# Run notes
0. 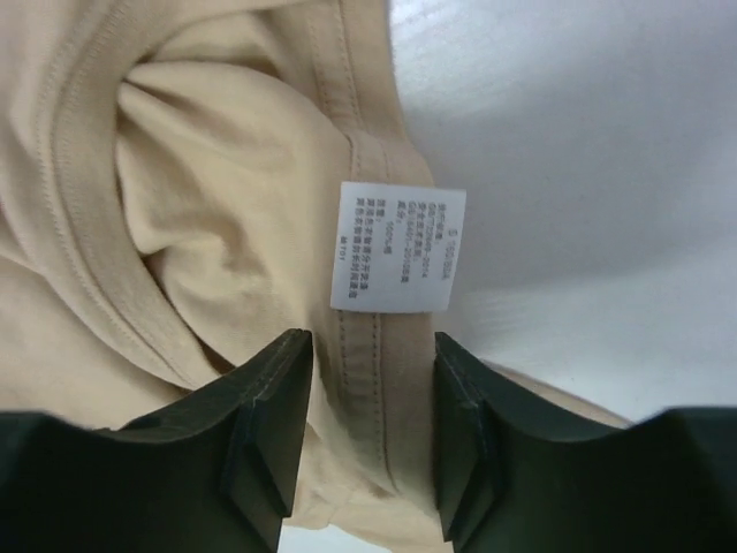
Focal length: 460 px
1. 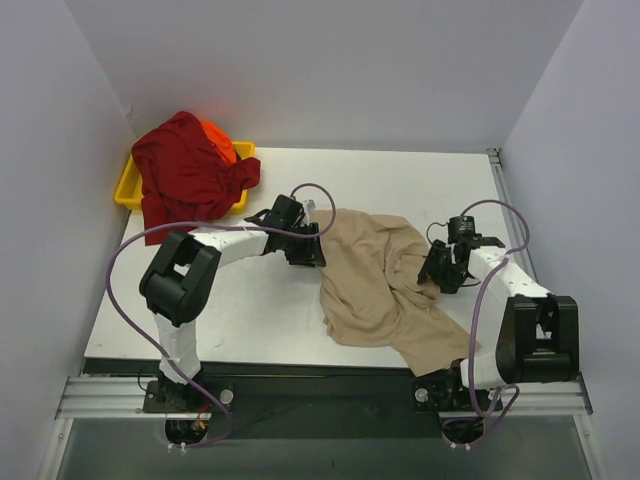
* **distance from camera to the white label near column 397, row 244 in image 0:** 114 mm
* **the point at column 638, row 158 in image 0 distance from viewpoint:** 129 mm
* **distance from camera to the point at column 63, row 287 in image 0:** 156 mm
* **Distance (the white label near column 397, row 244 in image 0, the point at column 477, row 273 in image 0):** 57 mm
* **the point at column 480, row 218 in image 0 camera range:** 150 mm
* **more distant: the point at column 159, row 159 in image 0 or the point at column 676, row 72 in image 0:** the point at column 159, row 159 in image 0
